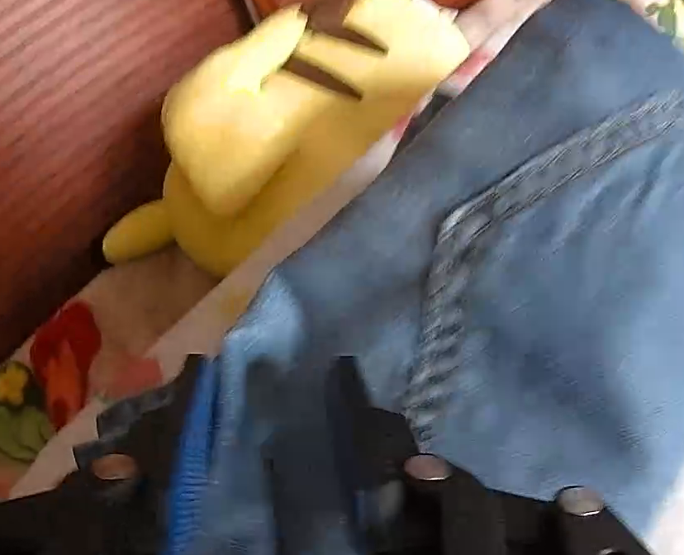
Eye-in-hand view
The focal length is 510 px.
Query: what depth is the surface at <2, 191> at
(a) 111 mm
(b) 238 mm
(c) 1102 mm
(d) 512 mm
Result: d
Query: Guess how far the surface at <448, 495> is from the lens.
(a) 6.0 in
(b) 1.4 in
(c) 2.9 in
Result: c
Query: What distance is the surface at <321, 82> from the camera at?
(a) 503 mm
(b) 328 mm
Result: a
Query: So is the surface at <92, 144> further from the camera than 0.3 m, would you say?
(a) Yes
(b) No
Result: a
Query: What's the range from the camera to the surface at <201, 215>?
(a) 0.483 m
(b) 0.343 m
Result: a
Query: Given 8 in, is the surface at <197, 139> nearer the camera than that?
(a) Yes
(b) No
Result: b
